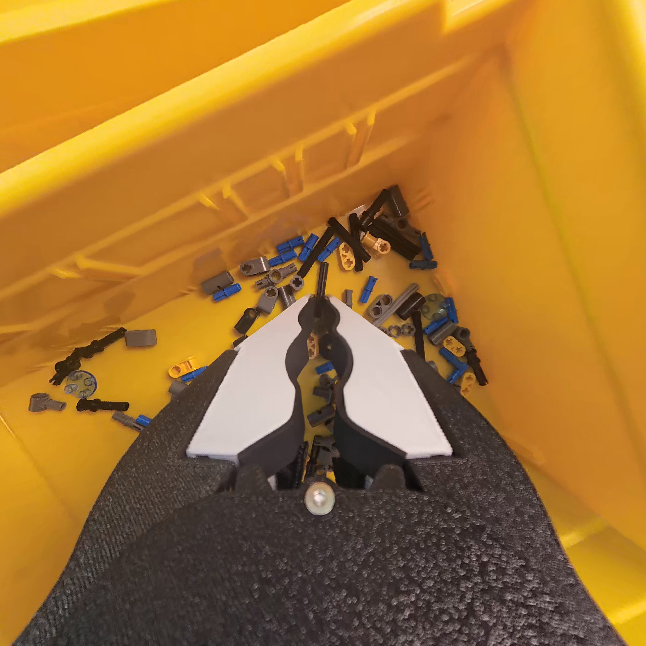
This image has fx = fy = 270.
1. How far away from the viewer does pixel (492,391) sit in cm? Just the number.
16.6
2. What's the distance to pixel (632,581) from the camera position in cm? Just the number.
10.8
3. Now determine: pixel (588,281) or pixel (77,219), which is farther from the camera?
pixel (588,281)
